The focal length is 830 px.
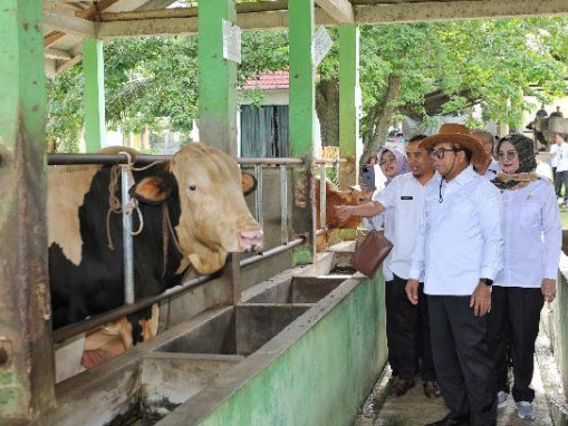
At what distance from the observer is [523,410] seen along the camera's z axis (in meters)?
5.69

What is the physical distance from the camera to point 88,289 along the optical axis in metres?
4.68

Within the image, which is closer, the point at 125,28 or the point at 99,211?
the point at 99,211

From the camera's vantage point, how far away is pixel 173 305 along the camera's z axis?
18.4 ft

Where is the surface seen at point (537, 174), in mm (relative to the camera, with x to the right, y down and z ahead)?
(1712, -261, 5513)

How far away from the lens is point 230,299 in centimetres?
592

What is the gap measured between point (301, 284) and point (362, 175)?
739 cm

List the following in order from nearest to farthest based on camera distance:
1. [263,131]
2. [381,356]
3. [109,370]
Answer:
[109,370] → [381,356] → [263,131]

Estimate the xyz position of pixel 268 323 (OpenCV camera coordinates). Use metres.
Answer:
(-0.11, 0.78, 5.83)

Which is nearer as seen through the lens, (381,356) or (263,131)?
(381,356)

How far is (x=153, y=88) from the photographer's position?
56.0 feet

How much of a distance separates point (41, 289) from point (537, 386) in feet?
15.4

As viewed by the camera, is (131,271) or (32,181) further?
(131,271)

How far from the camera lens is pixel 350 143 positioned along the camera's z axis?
11034mm

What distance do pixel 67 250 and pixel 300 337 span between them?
141 cm

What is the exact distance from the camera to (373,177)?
48.4 ft

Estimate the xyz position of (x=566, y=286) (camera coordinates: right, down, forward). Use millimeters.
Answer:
(2263, 586, 6514)

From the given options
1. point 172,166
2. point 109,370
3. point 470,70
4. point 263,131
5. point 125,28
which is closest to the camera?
point 109,370

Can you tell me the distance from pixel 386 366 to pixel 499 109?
1167 centimetres

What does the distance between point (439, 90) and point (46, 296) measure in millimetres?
18733

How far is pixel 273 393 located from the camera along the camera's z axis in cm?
377

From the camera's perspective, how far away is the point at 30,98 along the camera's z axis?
3.17 m

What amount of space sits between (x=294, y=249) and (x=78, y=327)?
14.6ft
